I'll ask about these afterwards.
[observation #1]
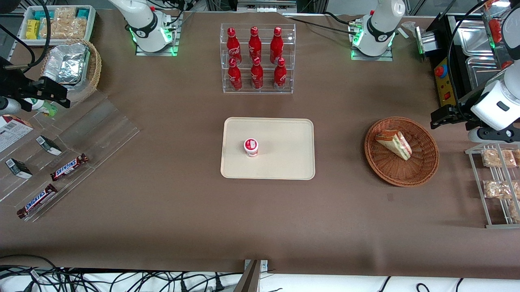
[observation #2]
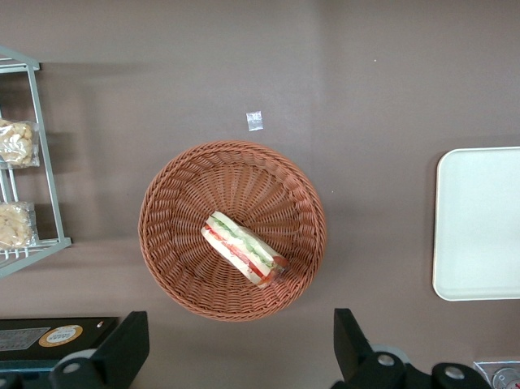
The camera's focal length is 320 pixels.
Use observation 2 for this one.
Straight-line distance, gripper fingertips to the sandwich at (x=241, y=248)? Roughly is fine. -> Approx. 30 cm.
